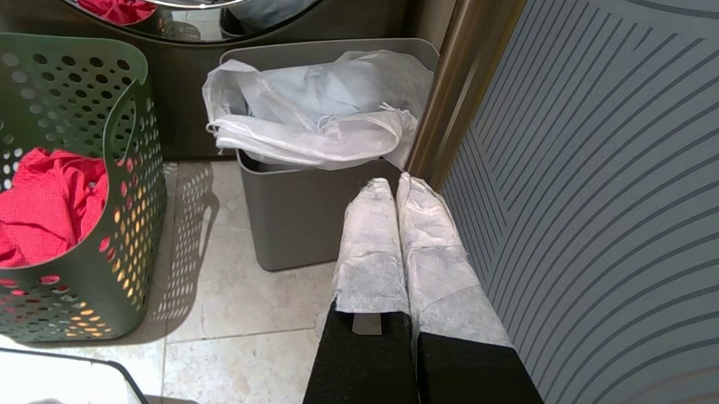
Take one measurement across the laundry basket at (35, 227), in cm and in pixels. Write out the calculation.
Actual size ≈ 44.4 cm
Endpoints: (35, 36), (35, 341)
Size in pixels = 341 − 36 = 305 px
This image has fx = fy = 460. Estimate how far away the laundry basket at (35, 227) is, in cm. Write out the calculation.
Distance from the camera = focal length × actual size / size in pixels = 460 × 44.4 / 305 = 67.0 cm
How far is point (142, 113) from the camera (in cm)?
63.1
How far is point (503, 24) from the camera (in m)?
0.304
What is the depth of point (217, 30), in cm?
70.3
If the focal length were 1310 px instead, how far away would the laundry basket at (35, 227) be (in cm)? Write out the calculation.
Distance from the camera = focal length × actual size / size in pixels = 1310 × 44.4 / 305 = 190.7 cm
